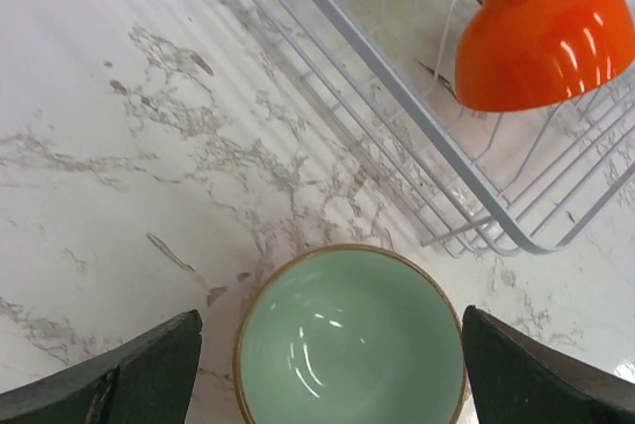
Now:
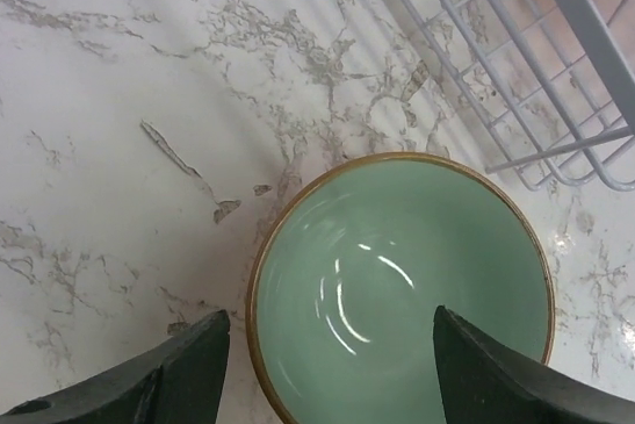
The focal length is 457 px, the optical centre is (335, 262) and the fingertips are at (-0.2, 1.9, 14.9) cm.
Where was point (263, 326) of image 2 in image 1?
[246, 380]
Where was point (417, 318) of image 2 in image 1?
[369, 367]
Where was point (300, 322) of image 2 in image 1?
[276, 375]
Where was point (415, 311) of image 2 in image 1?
[367, 362]
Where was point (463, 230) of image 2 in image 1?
[395, 297]
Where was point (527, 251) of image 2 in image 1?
[442, 308]
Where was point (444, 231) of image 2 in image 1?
[380, 299]
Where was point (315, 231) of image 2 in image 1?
[283, 306]
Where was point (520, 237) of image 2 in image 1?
[435, 298]
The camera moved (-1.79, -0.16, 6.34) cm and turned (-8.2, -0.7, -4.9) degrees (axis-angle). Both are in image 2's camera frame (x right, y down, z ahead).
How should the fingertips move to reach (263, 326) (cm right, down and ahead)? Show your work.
Same point in image 1: (246, 380)
Lens distortion: small
With the camera's turn undone = (246, 380) rotated by (8.2, 0.7, 4.9) degrees = (247, 305)
Disparity in y = 305 - 326 = -21 px
Pixels from centre = 305 - 262 = 43 px
Depth = (focal length × move down - pixels from centre × move ahead) / disparity = (457 × (-0.16) - 43 × 6.34) / (-21) = (-73.12 - 272.62) / (-21) = -345.74 / (-21) = 16.5 cm
Right of the camera = (x - centre x) × depth / focal length = (263 - 335) × 16.5 / 457 = -2.6 cm
Down from the camera = (y - centre y) × depth / focal length = (326 - 262) × 16.5 / 457 = 2.3 cm
From the fingertips = (right, down, depth) - fingertips = (-2.6, 2.3, 16.5) - (-0.2, 1.9, 14.9) = (-2.4, 0.4, 1.6) cm
Between the fingers? maybe
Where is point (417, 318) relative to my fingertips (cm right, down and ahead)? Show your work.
Same point in image 1: (369, 367)
Lens distortion: small
With the camera's turn undone = (369, 367) rotated by (8.2, 0.7, 4.9) degrees = (368, 303)
Disparity in x = 368 - 417 = -49 px
Pixels from centre = 368 - 335 = 33 px
Depth = (focal length × move right - pixels from centre × move ahead) / disparity = (457 × (-1.79) - 33 × 6.34) / (-49) = (-818.03 - 209.22) / (-49) = -1027.25 / (-49) = 21.0 cm
Right of the camera = (x - centre x) × depth / focal length = (417 - 335) × 21.0 / 457 = 3.8 cm
Down from the camera = (y - centre y) × depth / focal length = (318 - 262) × 21.0 / 457 = 2.6 cm
From the fingertips = (right, down, depth) - fingertips = (3.8, 2.6, 21.0) - (-0.2, 1.9, 14.9) = (4.0, 0.7, 6.1) cm
Between the fingers? no
